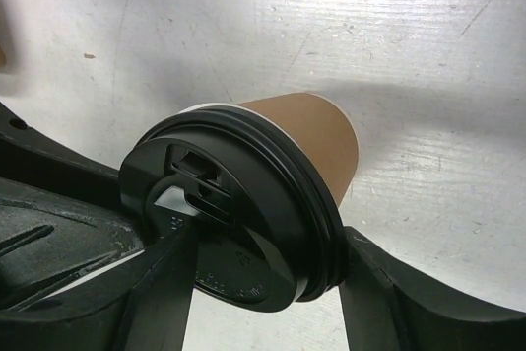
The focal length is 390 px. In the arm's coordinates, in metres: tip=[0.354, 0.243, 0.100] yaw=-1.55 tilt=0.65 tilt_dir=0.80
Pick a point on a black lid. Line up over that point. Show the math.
Black lid: pixel (217, 163)
Going straight down, the gripper lands at: (265, 232)
Error right in the image: about -0.004 m
Error up in the image: about 0.035 m
Image right, in the arm's axes = (cos(yaw), sin(yaw)) = (cos(-1.55), sin(-1.55)) = (0.021, -1.000)
Image up, in the arm's axes = (-sin(yaw), cos(yaw)) = (1.000, 0.021)
Move = error right * image right + error up * image up = -0.004 * (0.021, -1.000) + 0.035 * (1.000, 0.021) = (0.035, 0.005) m
Target = tip + move = (0.354, 0.243) + (0.035, 0.005) = (0.389, 0.248) m
Distance to move = sqrt(0.035^2 + 0.005^2) = 0.035 m
Lined up before the move (within 0.02 m)? 0.035 >= 0.02, so no
